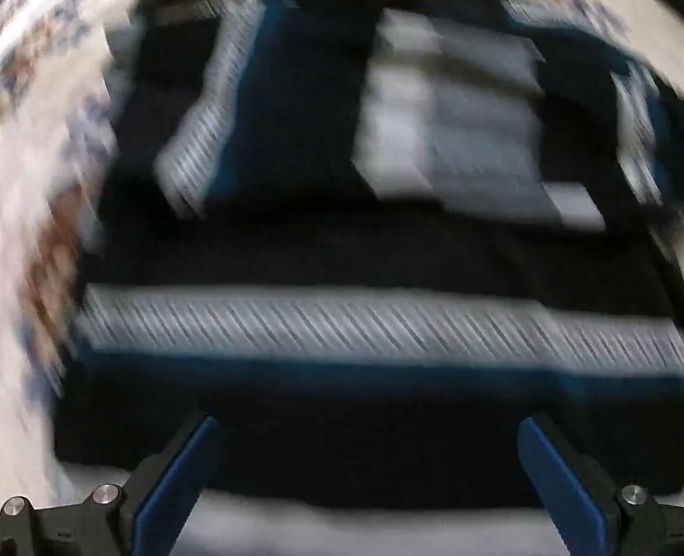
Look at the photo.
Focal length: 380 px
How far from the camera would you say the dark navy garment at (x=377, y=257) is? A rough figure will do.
Somewhere near 18 cm.
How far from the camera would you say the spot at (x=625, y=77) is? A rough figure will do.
Somewhere near 19 cm.
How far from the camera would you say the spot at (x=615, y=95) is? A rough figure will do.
Somewhere near 19 cm.
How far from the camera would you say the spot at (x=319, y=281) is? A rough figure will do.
Somewhere near 18 cm.
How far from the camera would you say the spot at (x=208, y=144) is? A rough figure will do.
Somewhere near 21 cm.
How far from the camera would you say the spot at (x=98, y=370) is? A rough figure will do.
Somewhere near 18 cm.
